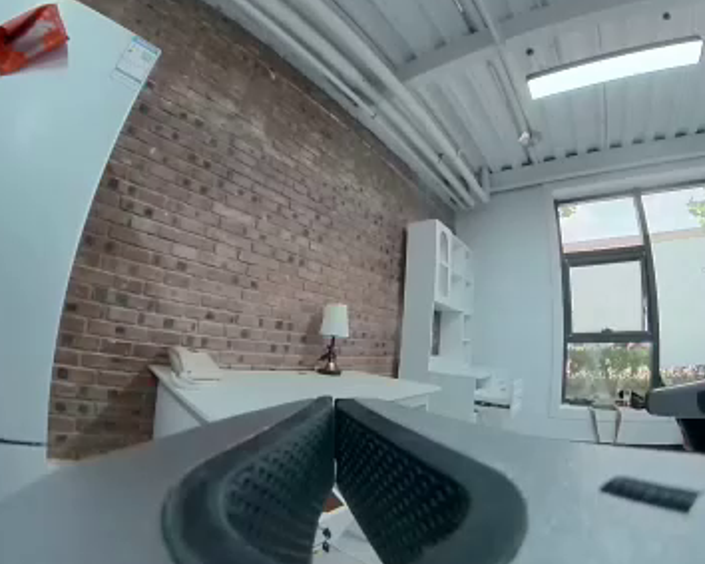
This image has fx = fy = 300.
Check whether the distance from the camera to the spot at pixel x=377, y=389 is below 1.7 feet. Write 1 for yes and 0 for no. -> 0
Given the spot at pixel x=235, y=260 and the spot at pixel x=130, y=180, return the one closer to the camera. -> spot at pixel x=130, y=180
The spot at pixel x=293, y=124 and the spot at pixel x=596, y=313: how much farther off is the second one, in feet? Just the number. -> 3.9
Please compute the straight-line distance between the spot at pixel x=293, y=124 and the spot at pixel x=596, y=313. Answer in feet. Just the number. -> 11.1
